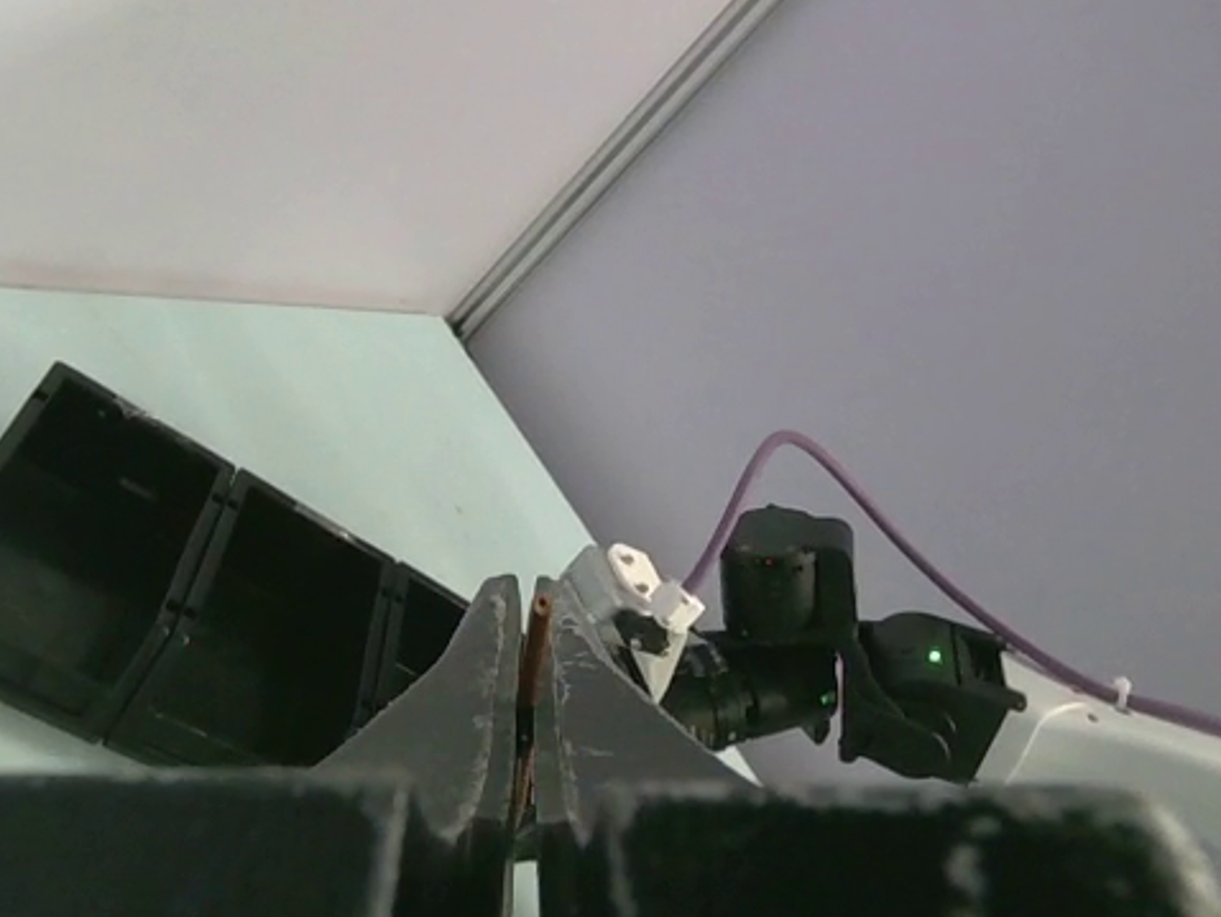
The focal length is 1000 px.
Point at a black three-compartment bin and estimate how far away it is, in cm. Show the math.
Pixel: (113, 583)
Opposite edges: (95, 738), (249, 476)
Apparent span = sqrt((249 - 95)^2 + (738 - 476)^2) = 304 px
True span ≈ 17.8 cm
Depth = focal length * true span / apparent span = 1000 * 17.8 / 304 = 58.6 cm
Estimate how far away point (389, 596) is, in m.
0.640
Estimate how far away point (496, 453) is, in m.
1.003
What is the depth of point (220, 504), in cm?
58.9
